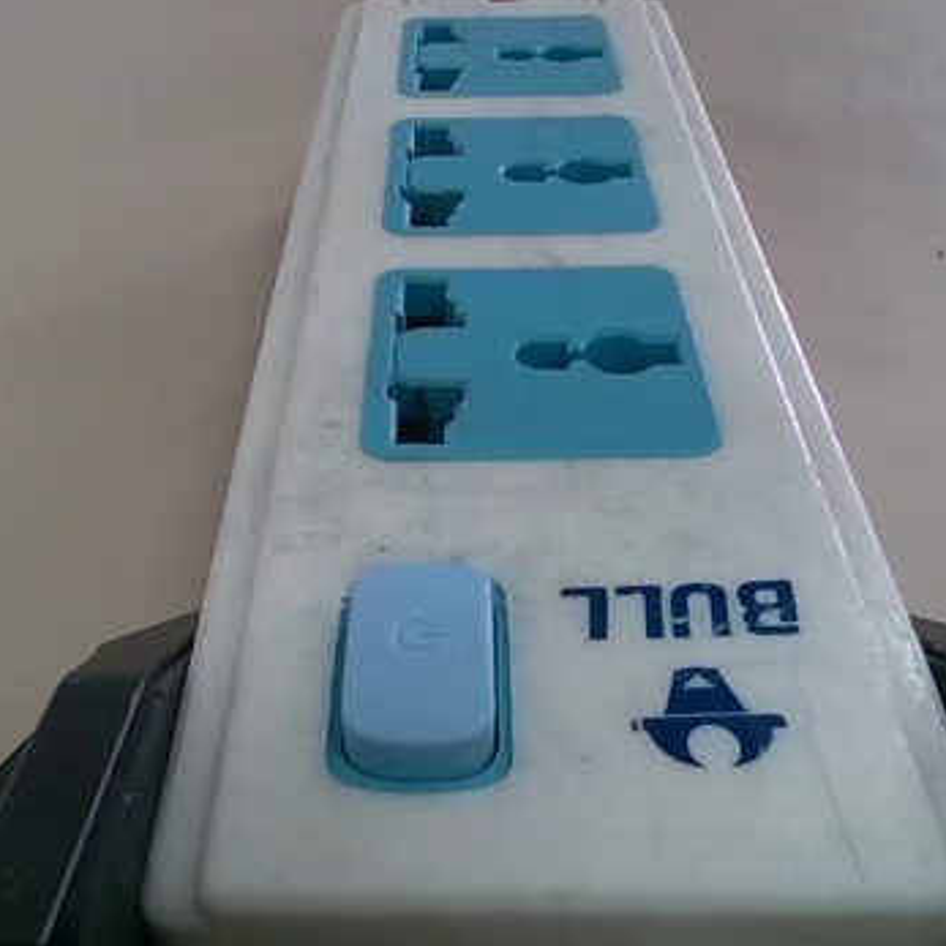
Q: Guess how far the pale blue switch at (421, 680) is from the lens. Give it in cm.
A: Close to 7 centimeters.
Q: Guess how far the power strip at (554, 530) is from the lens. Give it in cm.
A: Close to 9 centimeters.
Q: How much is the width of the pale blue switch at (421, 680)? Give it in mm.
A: Just about 11 millimeters.
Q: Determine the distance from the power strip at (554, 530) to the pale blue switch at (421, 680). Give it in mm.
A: Best guess: 21 millimeters.
